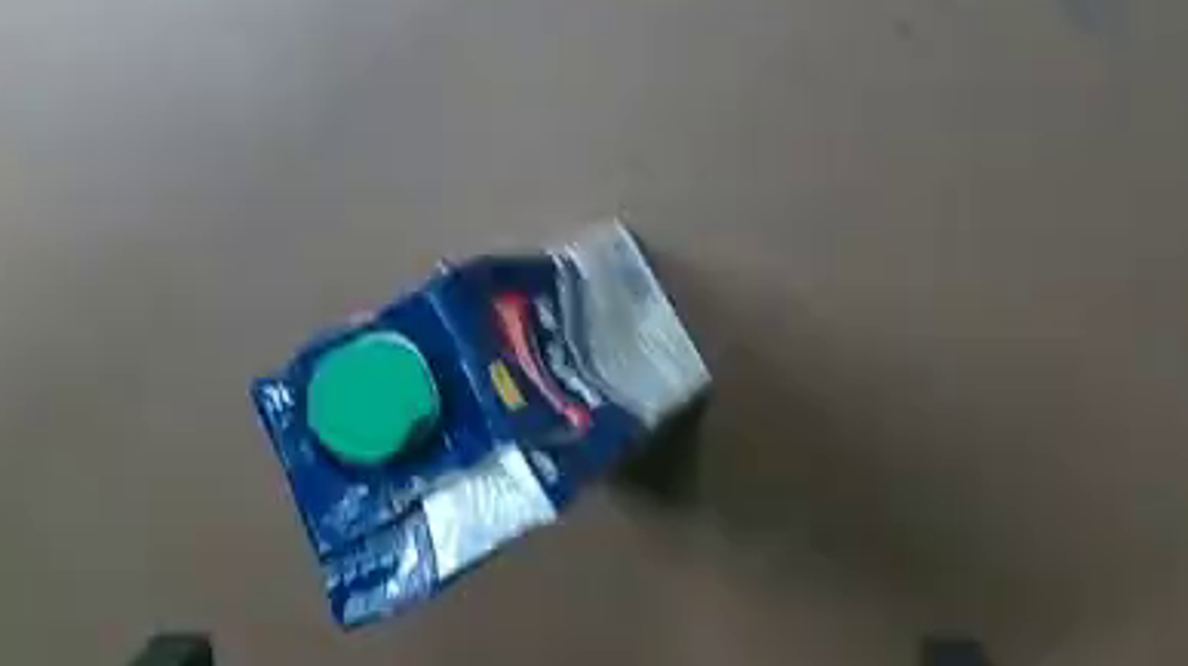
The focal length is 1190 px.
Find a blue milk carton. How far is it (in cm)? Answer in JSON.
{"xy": [471, 415], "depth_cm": 30.8}
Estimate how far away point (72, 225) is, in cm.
53.3
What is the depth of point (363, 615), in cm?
30.9
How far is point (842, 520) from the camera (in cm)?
48.2
